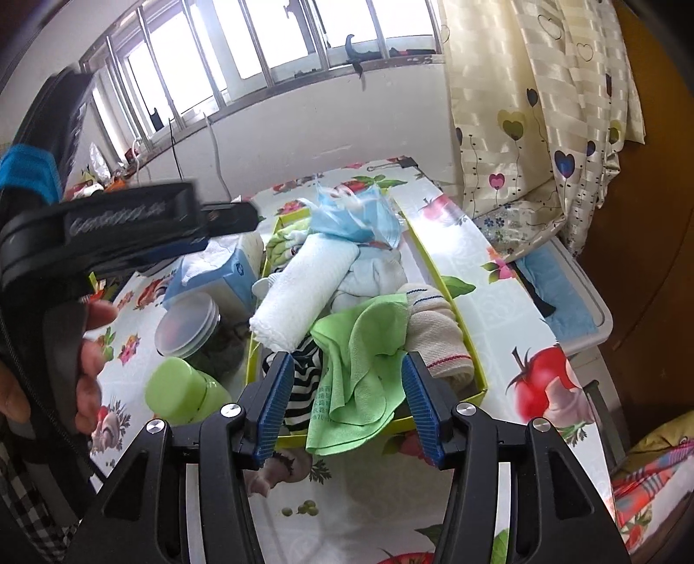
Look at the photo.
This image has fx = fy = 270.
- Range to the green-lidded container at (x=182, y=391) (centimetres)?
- 14.4 centimetres
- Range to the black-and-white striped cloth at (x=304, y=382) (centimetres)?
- 16.3 centimetres
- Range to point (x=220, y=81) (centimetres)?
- 49.4 centimetres
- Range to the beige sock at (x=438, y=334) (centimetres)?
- 14.3 centimetres
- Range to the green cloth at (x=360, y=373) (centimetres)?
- 14.4 centimetres
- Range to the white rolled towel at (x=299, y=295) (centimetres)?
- 17.3 centimetres
